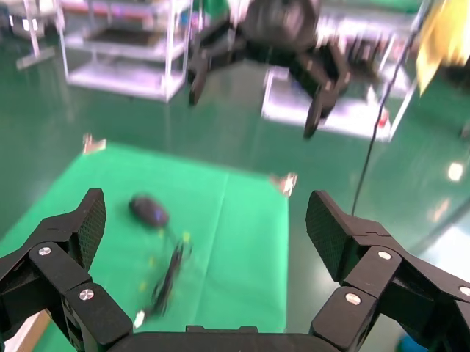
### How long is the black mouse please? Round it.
Around 9 cm long.

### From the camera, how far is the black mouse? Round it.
Roughly 65 cm from the viewpoint.

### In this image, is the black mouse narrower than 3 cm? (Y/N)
N.

